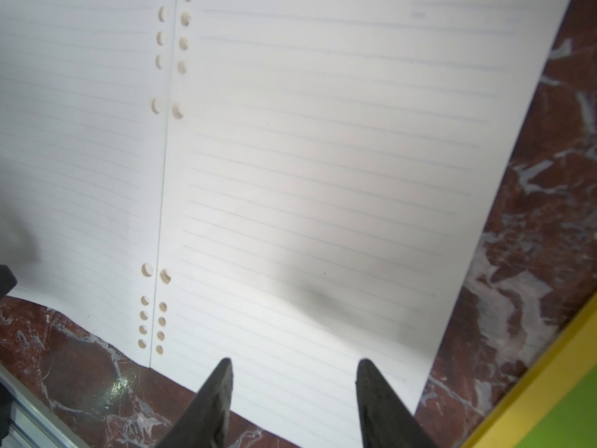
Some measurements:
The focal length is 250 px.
The image puts pixel (440, 73) at a depth of 10 cm.
As the crow flies, pixel (440, 73) to pixel (294, 428) is 18 cm.
The camera is separated from pixel (425, 413) by 12 cm.
